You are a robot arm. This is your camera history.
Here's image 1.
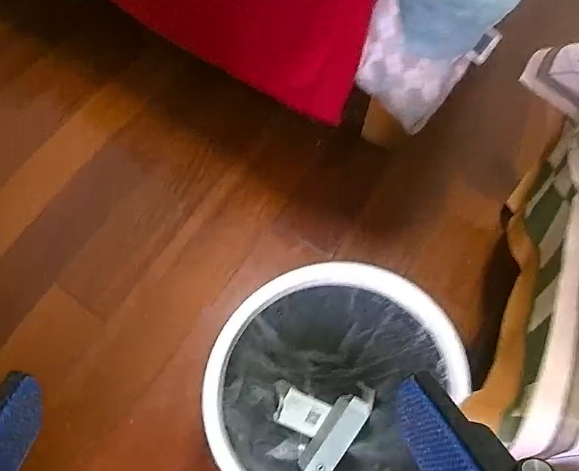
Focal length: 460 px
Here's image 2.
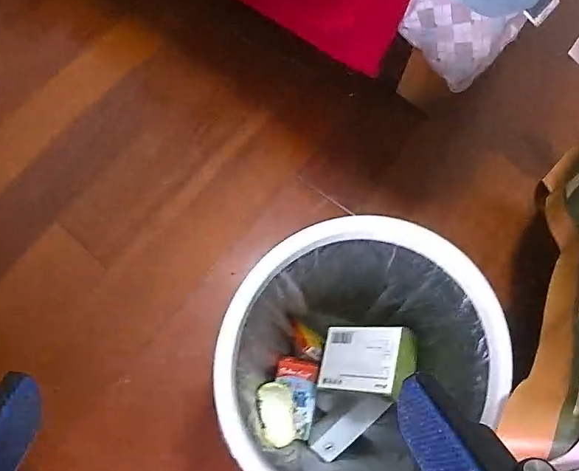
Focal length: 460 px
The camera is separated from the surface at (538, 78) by 899 mm.
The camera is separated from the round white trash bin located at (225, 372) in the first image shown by 389 mm.
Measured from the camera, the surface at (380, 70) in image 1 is 633 mm away.
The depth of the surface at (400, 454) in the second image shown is 415 mm.
